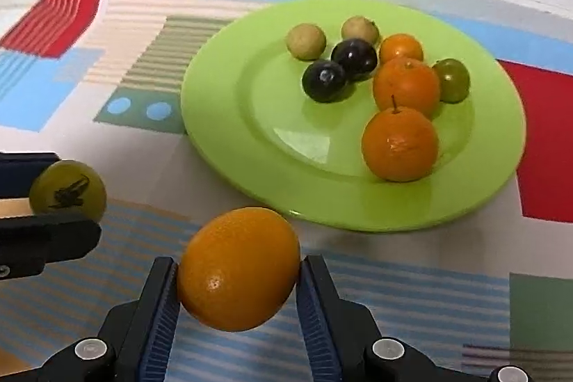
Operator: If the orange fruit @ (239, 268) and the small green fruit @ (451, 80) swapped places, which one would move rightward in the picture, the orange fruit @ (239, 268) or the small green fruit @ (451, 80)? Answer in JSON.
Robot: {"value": "the orange fruit"}
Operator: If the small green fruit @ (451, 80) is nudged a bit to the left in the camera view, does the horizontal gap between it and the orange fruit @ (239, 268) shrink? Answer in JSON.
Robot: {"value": "yes"}
